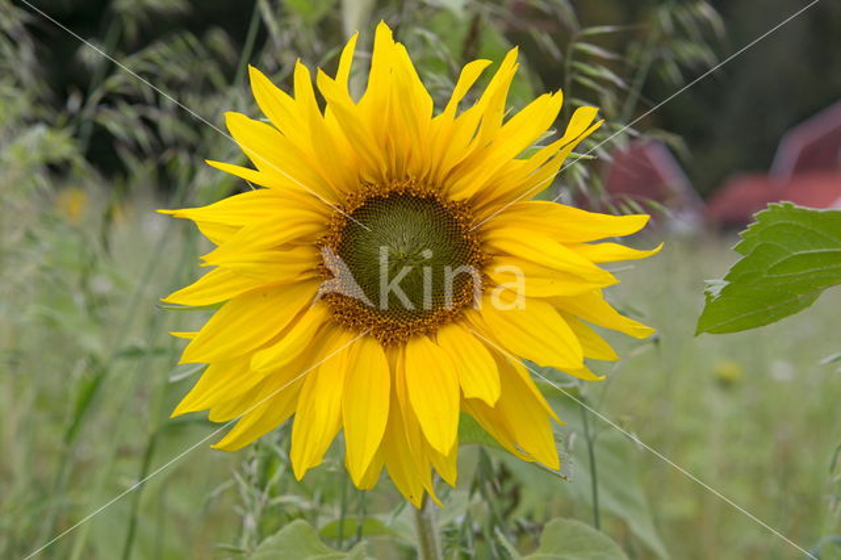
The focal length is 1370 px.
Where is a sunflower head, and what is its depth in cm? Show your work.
Location: (397, 272)
Opposite edges: (212, 418), (594, 115)
Size in the image = sqrt((594 - 212)**2 + (418 - 115)**2) = 488 px
Real size ~ 19.5 cm
Depth = focal length * real size / size in the image = 1370 * 19.5 / 488 = 54.7 cm
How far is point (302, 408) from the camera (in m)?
0.541
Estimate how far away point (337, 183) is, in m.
0.562
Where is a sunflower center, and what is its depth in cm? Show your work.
Location: (401, 262)
Opposite edges: (327, 301), (471, 224)
Size in the image = sqrt((471 - 327)**2 + (301 - 224)**2) = 163 px
Real size ~ 6.8 cm
Depth = focal length * real size / size in the image = 1370 * 6.8 / 163 = 57.2 cm
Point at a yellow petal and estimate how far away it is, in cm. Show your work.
Location: (568, 221)
Opposite edges: (494, 217), (641, 228)
Size in the image = sqrt((641 - 494)**2 + (228 - 217)**2) = 147 px
Real size ~ 5.8 cm
Depth = focal length * real size / size in the image = 1370 * 5.8 / 147 = 54.1 cm
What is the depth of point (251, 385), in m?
0.542
